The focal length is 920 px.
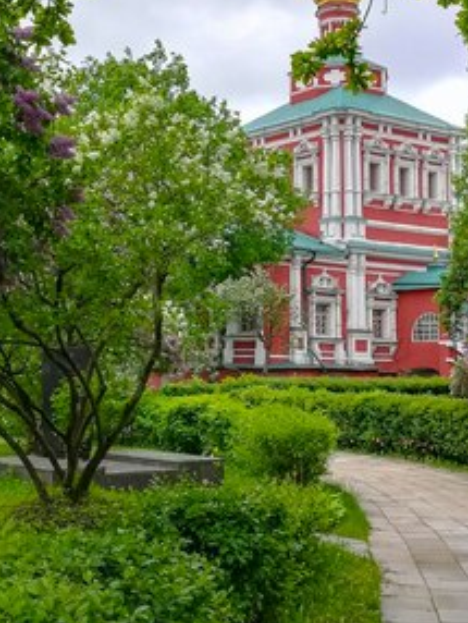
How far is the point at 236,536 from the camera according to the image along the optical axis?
4294mm

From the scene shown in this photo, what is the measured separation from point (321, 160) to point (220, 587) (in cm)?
3562

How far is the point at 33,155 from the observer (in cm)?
496

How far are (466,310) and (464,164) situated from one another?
17.0 feet

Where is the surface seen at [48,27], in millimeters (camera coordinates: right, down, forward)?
(-1016, -1561, 4963)

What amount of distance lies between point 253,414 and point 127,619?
31.2 ft

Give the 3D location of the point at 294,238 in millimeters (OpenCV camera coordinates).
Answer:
(2382, -2870, 35898)

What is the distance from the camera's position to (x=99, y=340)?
739cm

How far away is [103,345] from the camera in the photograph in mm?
7412

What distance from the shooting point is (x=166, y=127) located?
893cm

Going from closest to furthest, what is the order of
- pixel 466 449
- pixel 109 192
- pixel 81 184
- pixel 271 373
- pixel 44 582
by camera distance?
1. pixel 44 582
2. pixel 81 184
3. pixel 109 192
4. pixel 466 449
5. pixel 271 373

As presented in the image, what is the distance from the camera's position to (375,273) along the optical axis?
3824 cm

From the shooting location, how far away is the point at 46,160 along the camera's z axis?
5187mm

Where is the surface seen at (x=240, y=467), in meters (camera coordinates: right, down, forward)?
(0.08, 1.94, 11.53)

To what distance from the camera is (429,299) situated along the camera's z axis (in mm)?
36972

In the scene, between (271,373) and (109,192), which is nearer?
(109,192)

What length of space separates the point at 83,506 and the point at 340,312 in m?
30.3

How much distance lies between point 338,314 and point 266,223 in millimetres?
14316

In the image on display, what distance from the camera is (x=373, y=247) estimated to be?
124ft

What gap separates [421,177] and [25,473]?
3145cm

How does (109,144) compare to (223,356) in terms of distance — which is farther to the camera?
(223,356)

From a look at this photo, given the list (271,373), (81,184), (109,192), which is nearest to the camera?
(81,184)

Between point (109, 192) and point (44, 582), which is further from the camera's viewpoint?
point (109, 192)
